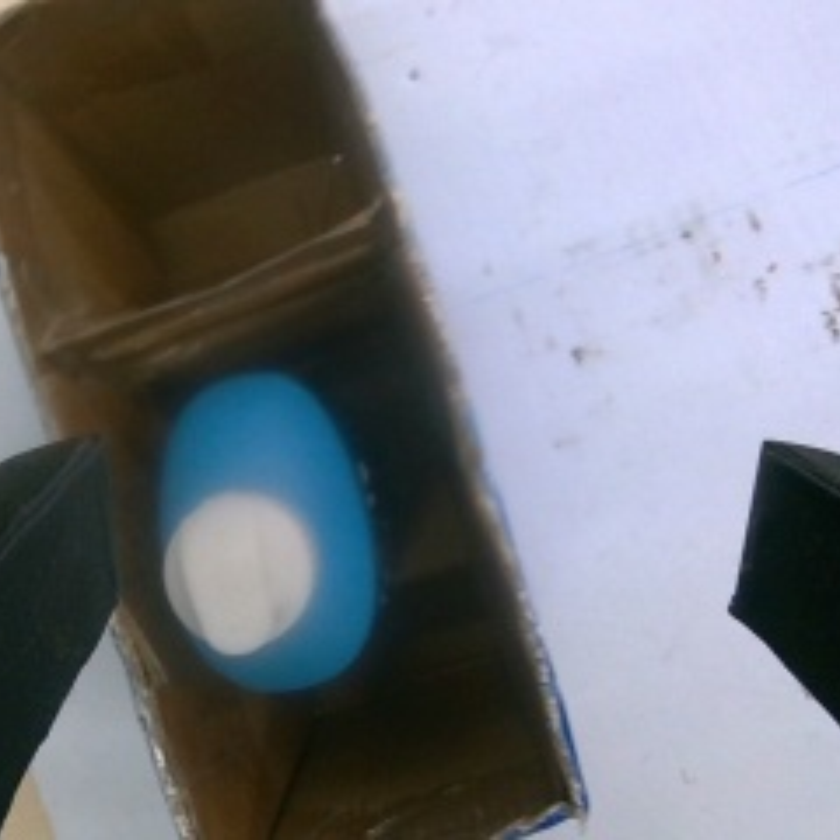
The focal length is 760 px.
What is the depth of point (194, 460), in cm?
18.8
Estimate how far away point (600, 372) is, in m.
0.353
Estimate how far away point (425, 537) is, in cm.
35.2
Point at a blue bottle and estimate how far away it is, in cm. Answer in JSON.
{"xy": [264, 516], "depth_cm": 16.5}
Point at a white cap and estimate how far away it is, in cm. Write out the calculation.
Location: (239, 554)
Edge pixels: (186, 623), (295, 514)
Apparent size = sqrt((295 - 186)^2 + (623 - 514)^2) = 154 px
Physical size: about 3.2 cm
Depth = focal length * physical size / apparent size = 760 * 3.2 / 154 = 15.8 cm
